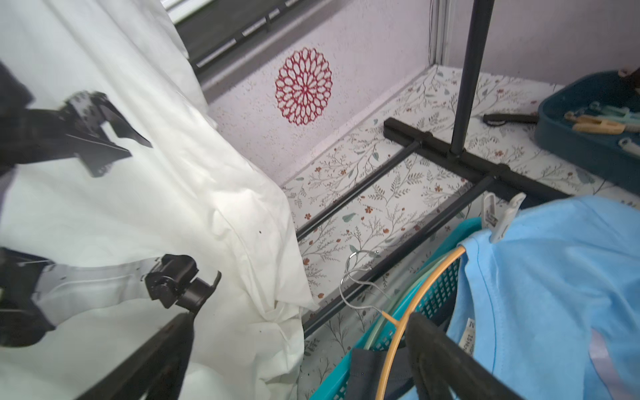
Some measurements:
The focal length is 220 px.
What advance is still needed to bring the fingertips level with the small whitish clip at (x=498, y=225)?
Answer: 137mm
From the wrist camera, does the teal basket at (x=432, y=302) show up left or right of the gripper?
Answer: right
Should you shift left or right to be lined up with the small whitish clip at (x=498, y=225)?
Answer: right
